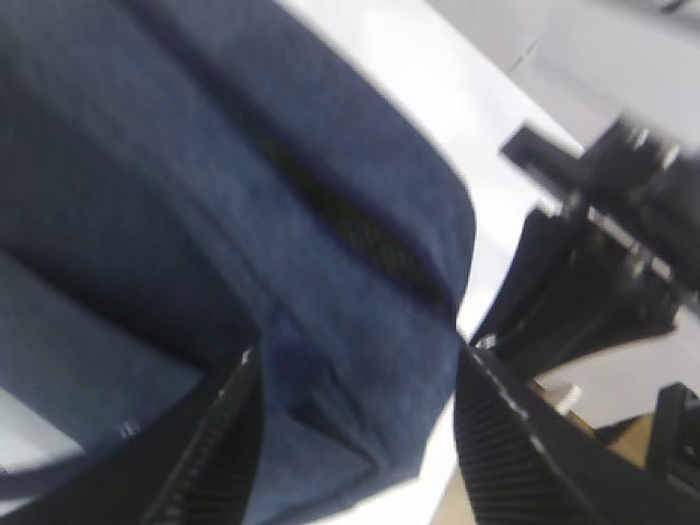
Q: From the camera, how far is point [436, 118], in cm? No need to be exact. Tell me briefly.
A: Roughly 57 centimetres from the viewpoint.
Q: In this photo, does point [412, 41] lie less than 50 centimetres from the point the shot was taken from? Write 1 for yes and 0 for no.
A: 0
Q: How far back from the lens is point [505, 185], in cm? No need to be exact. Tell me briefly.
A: It's 58 centimetres away.
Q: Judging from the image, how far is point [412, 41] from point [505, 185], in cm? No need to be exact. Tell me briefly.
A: That's roughly 20 centimetres.
